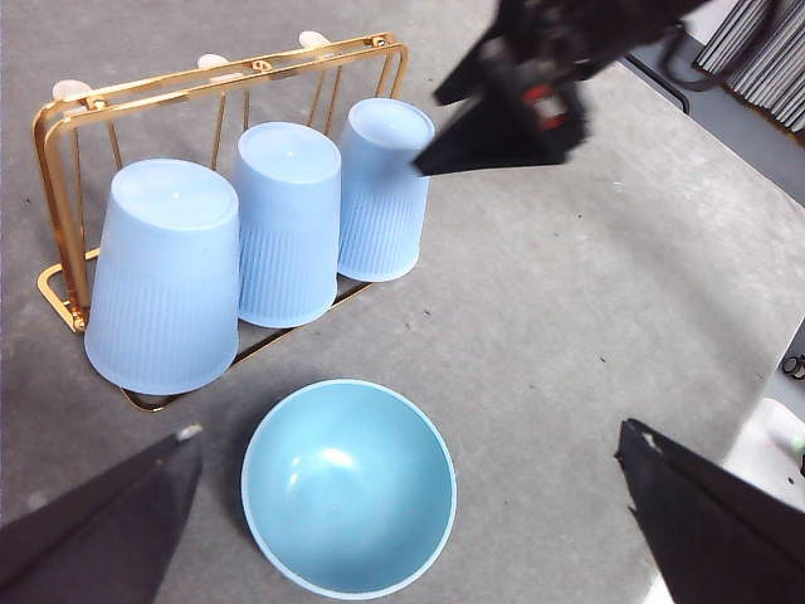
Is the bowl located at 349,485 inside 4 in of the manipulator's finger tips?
no
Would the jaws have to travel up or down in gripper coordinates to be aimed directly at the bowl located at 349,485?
down
